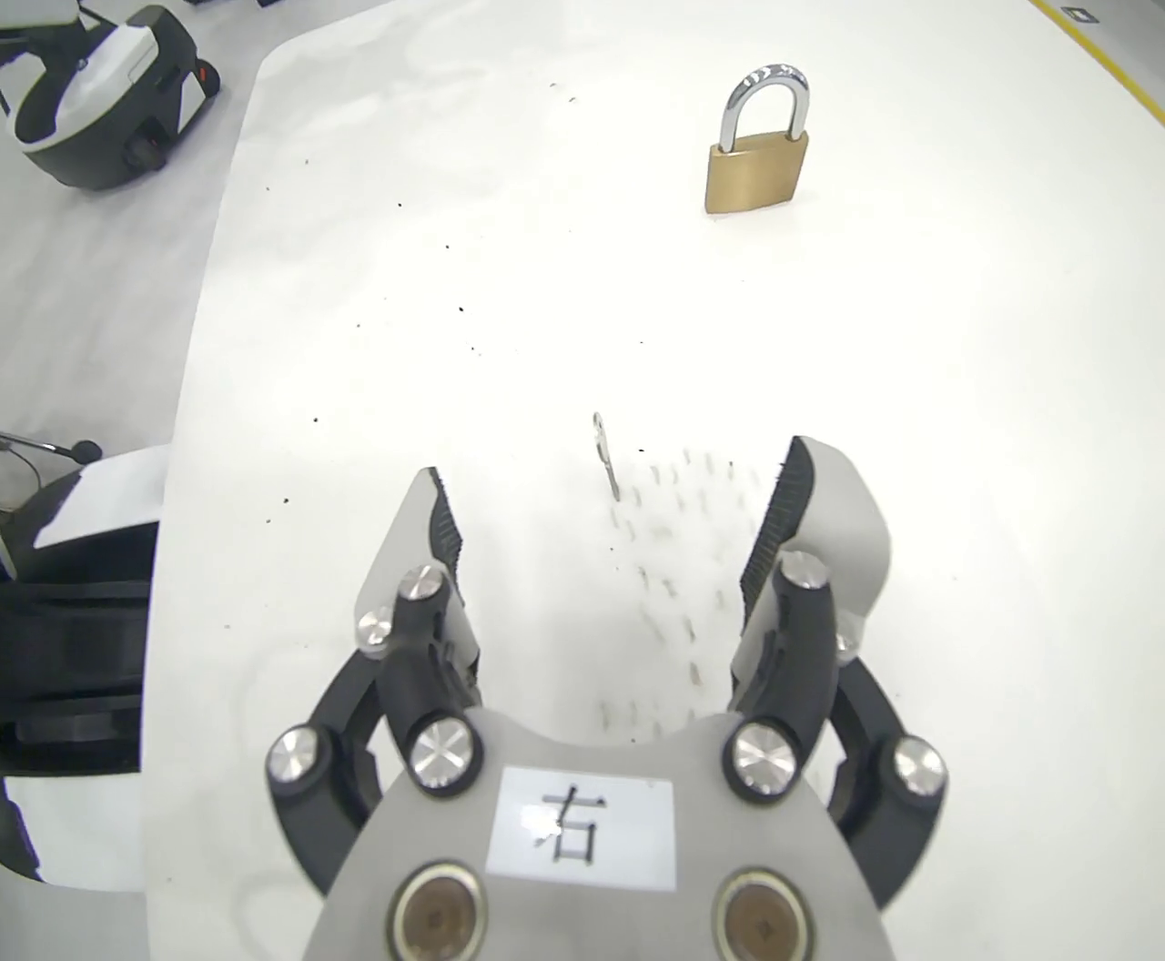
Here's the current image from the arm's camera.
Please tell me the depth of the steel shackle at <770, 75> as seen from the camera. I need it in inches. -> 6.4
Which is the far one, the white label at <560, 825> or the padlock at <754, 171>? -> padlock
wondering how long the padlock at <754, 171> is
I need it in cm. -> 5.9
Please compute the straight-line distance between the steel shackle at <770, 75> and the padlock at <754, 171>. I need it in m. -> 0.040
